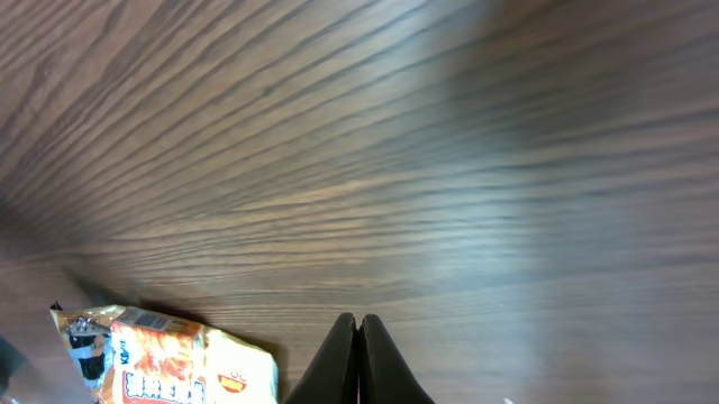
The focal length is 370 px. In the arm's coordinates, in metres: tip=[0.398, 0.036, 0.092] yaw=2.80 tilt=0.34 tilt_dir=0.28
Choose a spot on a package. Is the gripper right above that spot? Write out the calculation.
Package: pixel (153, 358)
Going straight down, the gripper lands at: (415, 157)
Gap right in the image ≈ -0.199 m
Gap up in the image ≈ -0.208 m
Image right, in the arm's axes = (cos(yaw), sin(yaw)) = (cos(2.80), sin(2.80)) = (-0.942, 0.335)
Image up, in the arm's axes = (-sin(yaw), cos(yaw)) = (-0.335, -0.942)
Move = gap right * image right + gap up * image up = -0.199 * (-0.942, 0.335) + (-0.208) * (-0.335, -0.942) = (0.257, 0.129) m
Target = tip + move = (0.398, 0.036) + (0.257, 0.129) = (0.655, 0.165) m
Distance to move = sqrt(0.257^2 + 0.129^2) = 0.288 m
Lined up (within 0.02 m)? 0.288 >= 0.02, so no
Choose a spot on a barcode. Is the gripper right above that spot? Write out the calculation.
Barcode: pixel (148, 320)
Going straight down, the gripper lands at: (415, 157)
Gap right in the image ≈ -0.210 m
Gap up in the image ≈ -0.184 m
Image right, in the arm's axes = (cos(yaw), sin(yaw)) = (cos(2.80), sin(2.80)) = (-0.942, 0.335)
Image up, in the arm's axes = (-sin(yaw), cos(yaw)) = (-0.335, -0.942)
Move = gap right * image right + gap up * image up = -0.210 * (-0.942, 0.335) + (-0.184) * (-0.335, -0.942) = (0.259, 0.103) m
Target = tip + move = (0.398, 0.036) + (0.259, 0.103) = (0.657, 0.139) m
Distance to move = sqrt(0.259^2 + 0.103^2) = 0.279 m
Lined up (within 0.02 m)? 0.279 >= 0.02, so no
